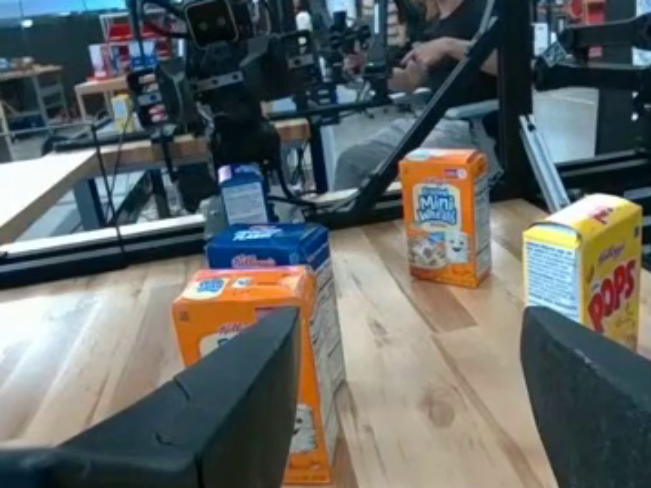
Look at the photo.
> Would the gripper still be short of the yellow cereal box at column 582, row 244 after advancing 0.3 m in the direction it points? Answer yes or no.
No
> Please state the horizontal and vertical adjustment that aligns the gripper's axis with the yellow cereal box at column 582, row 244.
0.111 m right / 0.064 m down
